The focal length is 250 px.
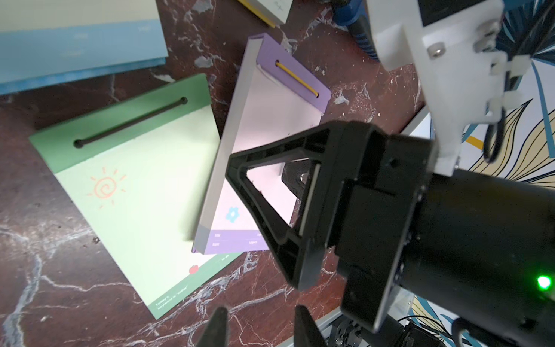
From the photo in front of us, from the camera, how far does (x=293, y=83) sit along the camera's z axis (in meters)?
0.193

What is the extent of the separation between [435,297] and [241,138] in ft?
0.431

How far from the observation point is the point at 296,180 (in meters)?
0.199

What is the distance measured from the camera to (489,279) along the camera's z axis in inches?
3.52

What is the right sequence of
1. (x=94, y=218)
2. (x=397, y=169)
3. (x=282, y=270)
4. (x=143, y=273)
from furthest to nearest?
1. (x=143, y=273)
2. (x=94, y=218)
3. (x=282, y=270)
4. (x=397, y=169)

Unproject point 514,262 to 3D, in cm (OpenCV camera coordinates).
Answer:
(7.6, 2.7, 8.7)

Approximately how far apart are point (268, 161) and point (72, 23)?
0.107 metres

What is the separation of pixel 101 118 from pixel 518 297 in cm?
18.0

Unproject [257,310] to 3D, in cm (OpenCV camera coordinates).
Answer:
(-2.4, 14.7, 28.6)

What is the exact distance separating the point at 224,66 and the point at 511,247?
0.172m

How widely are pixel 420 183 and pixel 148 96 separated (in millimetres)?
132

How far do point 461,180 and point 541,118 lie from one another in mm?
642

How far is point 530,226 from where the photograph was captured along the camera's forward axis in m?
0.089

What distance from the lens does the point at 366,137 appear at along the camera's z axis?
9.2 cm

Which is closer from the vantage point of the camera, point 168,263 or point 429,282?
point 429,282

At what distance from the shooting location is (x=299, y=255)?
10.4 cm

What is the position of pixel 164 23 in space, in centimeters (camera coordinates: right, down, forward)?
(-6.7, -8.3, 14.4)

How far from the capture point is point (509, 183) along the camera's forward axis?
0.104 metres

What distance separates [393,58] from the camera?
0.406ft

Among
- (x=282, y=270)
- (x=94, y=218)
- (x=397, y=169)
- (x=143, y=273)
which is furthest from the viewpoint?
(x=143, y=273)

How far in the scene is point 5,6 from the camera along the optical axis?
9.2cm

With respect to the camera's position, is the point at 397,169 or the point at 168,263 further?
the point at 168,263

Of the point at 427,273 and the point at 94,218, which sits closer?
the point at 427,273
